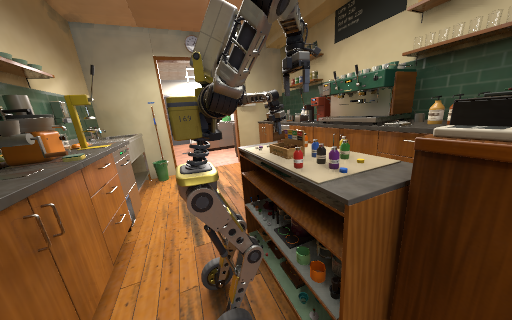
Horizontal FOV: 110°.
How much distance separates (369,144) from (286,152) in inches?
49.31

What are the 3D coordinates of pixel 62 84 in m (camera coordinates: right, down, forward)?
(-2.427, -0.947, 2.287)

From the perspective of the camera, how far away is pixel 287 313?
1.03m

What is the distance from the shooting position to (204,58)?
2.274 feet

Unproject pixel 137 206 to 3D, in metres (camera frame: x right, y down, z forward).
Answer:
(-1.413, 0.554, 2.173)

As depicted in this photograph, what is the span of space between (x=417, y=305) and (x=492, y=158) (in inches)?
21.93

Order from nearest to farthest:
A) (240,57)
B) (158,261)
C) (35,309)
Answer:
(240,57)
(35,309)
(158,261)

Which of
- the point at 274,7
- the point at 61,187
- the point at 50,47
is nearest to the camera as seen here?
the point at 274,7

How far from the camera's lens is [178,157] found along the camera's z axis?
210.96 inches

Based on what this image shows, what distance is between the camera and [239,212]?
2.12 meters

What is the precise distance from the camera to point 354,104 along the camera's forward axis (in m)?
2.12

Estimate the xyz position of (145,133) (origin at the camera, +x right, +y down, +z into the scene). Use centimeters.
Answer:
(-204.5, -49.1, 337.4)

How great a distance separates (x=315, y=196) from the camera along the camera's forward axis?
2.229 ft

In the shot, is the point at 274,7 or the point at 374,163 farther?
the point at 374,163

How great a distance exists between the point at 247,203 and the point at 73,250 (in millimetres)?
1103

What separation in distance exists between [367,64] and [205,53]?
8.011ft

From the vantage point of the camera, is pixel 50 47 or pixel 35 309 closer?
pixel 35 309

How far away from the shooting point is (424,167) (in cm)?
55.1

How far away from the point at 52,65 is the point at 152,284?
275.1 centimetres

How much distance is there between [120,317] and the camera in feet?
3.54

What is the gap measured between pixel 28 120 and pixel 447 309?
2.12 meters

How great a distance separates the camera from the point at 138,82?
3.18 m

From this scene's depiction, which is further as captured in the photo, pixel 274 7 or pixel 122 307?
pixel 122 307
